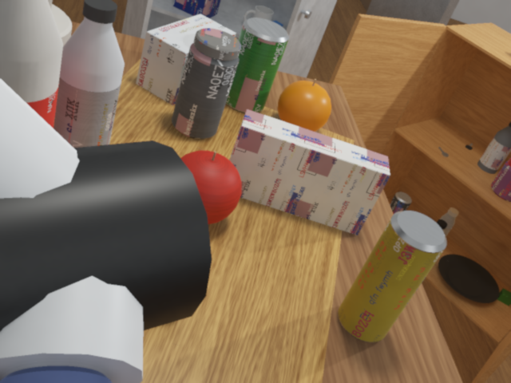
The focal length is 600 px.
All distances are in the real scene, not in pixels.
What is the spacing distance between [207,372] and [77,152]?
0.869 ft

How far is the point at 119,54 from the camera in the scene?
0.58 m

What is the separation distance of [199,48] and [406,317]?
0.38 metres

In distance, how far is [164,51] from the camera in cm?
79.0

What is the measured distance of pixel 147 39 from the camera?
0.80 m

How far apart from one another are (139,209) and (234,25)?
1.95 metres

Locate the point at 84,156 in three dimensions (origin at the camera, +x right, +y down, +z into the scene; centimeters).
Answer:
(-8.7, -1.8, 30.2)

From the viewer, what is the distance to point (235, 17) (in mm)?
2201

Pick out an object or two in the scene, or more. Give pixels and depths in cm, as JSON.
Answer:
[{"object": "box", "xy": [307, 172], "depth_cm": 67.4}, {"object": "jar", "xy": [206, 83], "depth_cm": 71.9}]

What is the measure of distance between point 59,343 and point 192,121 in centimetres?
52.1

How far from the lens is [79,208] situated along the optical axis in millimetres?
277

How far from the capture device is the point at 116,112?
30.25 inches

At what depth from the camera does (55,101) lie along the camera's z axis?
1.641 ft

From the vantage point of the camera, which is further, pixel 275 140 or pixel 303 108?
pixel 303 108

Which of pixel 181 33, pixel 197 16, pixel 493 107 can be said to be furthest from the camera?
pixel 493 107

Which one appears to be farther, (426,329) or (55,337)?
(426,329)

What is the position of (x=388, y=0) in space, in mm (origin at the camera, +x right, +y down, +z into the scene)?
(626, -901, 2811)

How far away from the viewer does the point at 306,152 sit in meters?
0.66
